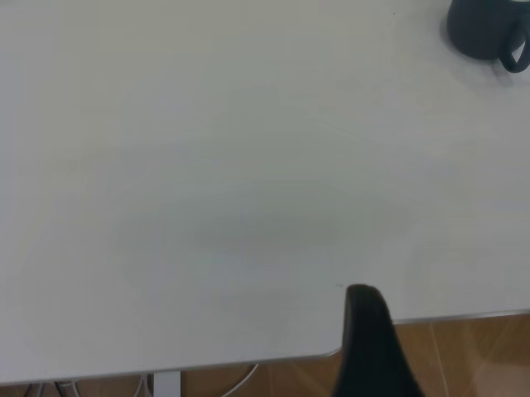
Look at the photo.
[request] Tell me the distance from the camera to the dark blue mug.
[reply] 0.520 m.
